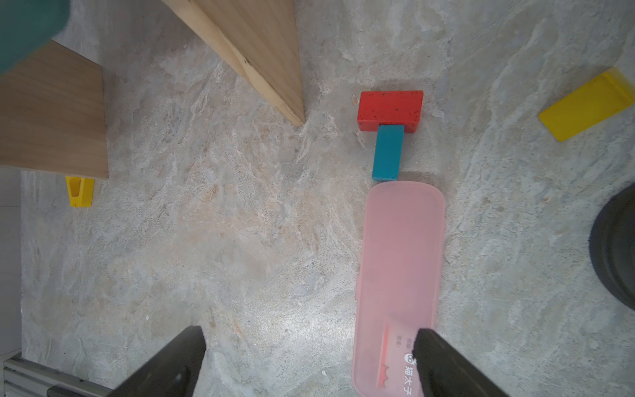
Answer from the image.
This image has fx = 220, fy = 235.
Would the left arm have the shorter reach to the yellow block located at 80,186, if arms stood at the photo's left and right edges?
Yes.
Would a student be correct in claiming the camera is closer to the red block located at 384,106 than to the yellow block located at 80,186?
Yes.
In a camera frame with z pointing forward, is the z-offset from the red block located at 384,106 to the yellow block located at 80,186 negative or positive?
Positive.
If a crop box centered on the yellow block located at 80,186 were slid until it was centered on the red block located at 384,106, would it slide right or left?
Right.
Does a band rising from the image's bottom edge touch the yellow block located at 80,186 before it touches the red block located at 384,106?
Yes.
